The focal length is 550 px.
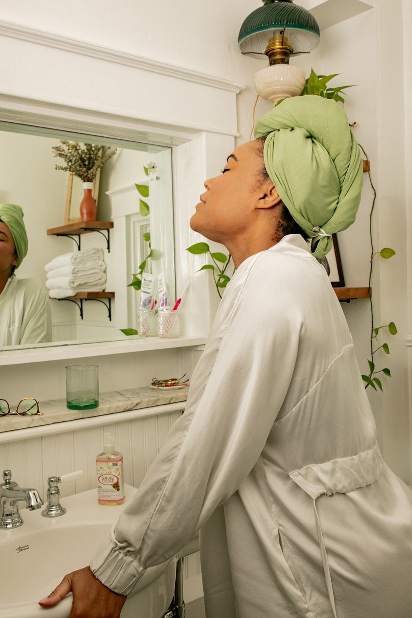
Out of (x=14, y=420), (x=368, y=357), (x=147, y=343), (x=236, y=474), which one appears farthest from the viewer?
(x=368, y=357)

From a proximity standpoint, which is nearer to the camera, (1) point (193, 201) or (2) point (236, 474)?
(2) point (236, 474)

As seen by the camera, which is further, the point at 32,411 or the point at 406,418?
the point at 406,418

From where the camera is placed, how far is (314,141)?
39.6 inches

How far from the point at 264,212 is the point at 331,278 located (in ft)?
3.10

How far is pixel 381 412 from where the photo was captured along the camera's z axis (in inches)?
76.3

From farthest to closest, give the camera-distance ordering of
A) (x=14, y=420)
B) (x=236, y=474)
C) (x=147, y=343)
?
(x=147, y=343)
(x=14, y=420)
(x=236, y=474)

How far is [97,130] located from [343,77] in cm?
100

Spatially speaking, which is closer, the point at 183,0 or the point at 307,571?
the point at 307,571

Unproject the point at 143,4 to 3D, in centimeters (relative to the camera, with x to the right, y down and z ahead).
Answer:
(-17, -82, 147)

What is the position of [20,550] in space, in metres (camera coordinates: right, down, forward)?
(-0.41, 0.53, 1.20)

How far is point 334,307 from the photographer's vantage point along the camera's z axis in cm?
91

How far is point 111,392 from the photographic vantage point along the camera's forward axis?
1.58 meters

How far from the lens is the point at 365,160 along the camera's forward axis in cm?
189

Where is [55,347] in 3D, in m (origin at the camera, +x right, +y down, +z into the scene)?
(-0.40, 0.10, 1.46)

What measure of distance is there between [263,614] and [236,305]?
0.49 meters

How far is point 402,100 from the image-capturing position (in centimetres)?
199

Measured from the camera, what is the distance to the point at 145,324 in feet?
5.42

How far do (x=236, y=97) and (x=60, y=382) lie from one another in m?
1.01

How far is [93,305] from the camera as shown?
154cm

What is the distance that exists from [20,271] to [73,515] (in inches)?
24.7

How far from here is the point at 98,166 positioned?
5.12 feet

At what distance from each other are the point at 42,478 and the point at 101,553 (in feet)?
1.94
